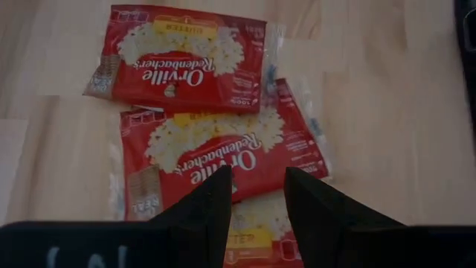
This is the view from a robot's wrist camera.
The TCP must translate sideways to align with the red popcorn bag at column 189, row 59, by 2.3in to the left.
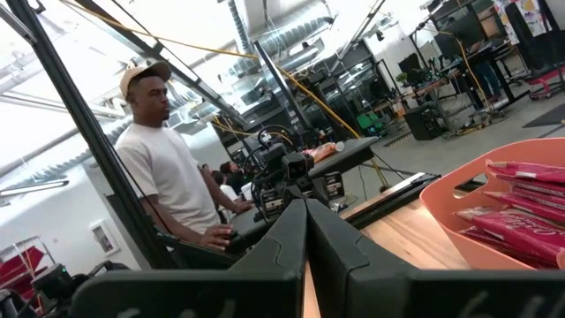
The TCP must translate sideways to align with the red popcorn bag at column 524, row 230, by 9.9in to the right.
